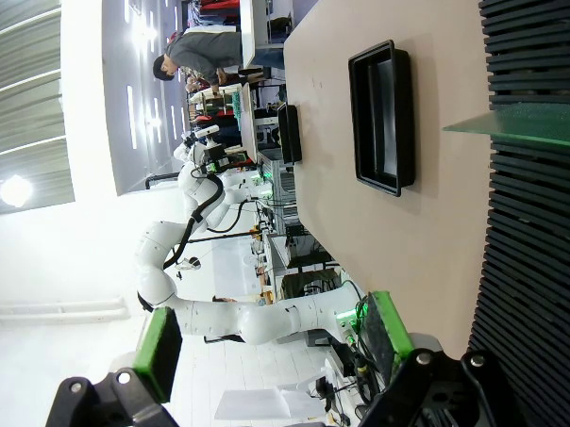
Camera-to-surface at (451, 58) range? roughly 29.2 centimeters
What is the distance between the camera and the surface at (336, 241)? roughly 77.4 centimeters
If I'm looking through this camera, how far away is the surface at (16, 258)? roughly 368.4 centimeters
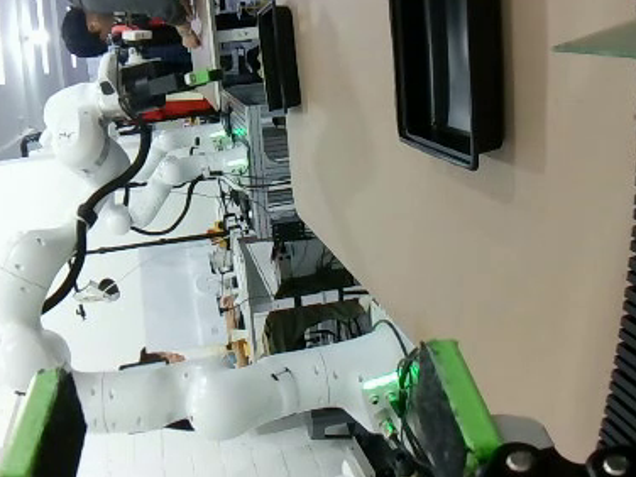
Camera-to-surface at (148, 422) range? roughly 98.7 centimeters
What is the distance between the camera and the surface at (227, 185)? roughly 284.2 centimeters
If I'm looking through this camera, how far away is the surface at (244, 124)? roughly 264.1 centimeters
